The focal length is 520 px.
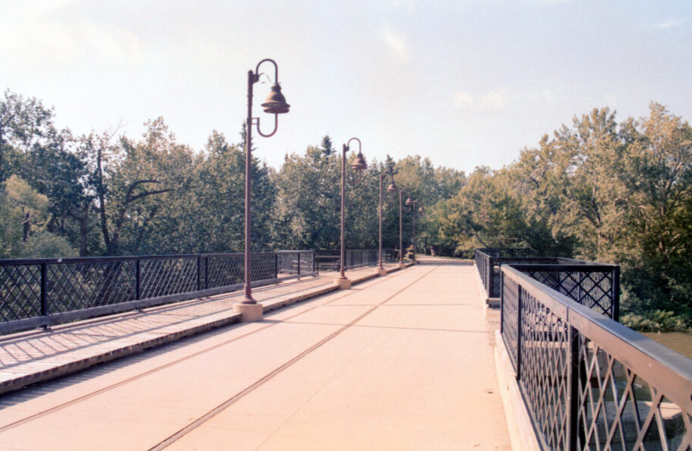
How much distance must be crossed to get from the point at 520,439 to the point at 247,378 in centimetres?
333

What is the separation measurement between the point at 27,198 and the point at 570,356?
34897 mm

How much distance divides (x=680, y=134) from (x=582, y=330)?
44.4 m

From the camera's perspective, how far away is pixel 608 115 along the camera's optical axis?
5057cm

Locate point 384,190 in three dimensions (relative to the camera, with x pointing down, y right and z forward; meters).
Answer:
(-3.72, 4.09, 54.49)

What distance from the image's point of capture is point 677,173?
3872 cm

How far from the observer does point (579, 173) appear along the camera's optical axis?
152ft

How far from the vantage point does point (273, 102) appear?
35.7 ft

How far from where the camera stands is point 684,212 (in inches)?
1436

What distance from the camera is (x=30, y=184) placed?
34993 mm

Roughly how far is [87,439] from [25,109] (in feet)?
132

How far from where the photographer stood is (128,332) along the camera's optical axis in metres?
8.09

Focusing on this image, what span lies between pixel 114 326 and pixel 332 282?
10.7 meters

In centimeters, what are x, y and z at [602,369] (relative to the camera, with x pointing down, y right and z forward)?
(61, 109, 216)

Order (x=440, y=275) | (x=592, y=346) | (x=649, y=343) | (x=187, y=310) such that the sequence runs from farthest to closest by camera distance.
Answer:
1. (x=440, y=275)
2. (x=187, y=310)
3. (x=592, y=346)
4. (x=649, y=343)

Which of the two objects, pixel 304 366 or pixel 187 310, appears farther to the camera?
pixel 187 310

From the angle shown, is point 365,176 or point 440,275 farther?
point 365,176

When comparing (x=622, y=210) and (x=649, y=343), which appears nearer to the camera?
(x=649, y=343)

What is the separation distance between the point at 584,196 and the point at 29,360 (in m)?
43.9

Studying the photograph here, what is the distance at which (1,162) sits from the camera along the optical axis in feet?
117

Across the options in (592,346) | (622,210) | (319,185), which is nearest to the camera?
(592,346)

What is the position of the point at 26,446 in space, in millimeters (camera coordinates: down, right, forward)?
(1645, -2374, 3856)

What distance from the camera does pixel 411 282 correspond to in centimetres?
2155
